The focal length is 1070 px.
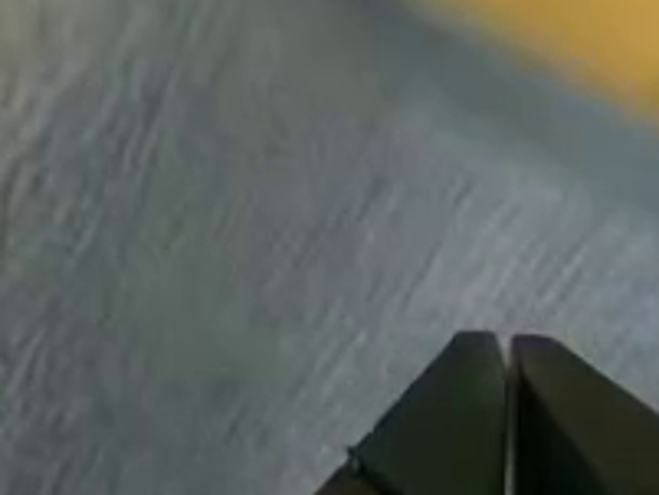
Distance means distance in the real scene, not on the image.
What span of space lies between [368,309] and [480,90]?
0.094 ft

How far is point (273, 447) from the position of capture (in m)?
0.124

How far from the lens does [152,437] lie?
123 mm

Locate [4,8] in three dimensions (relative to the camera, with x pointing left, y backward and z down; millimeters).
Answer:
(34, -114, -25)

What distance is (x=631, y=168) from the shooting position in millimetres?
123

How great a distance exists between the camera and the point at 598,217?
0.121 meters

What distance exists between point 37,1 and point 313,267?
4.2 centimetres

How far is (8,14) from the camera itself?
114 mm

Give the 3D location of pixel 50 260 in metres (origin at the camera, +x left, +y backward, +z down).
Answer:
(0.030, -0.118, 0.001)

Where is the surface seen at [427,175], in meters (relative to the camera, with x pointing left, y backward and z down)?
(-0.011, -0.122, -0.008)

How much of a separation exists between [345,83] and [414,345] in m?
0.031

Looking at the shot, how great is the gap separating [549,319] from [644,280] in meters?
0.012

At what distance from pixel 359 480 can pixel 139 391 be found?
53 millimetres

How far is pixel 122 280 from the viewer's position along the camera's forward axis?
11.9 centimetres

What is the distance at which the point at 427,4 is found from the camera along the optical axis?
12.4cm

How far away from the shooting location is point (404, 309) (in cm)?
12.3

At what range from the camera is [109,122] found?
11.7cm
